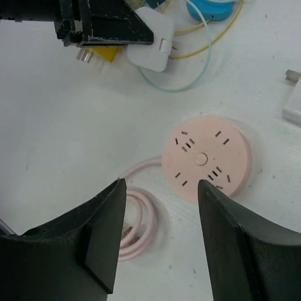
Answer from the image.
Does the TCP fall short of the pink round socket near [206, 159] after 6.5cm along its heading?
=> yep
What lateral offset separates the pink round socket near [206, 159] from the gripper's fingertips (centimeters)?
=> 4.8cm to the right
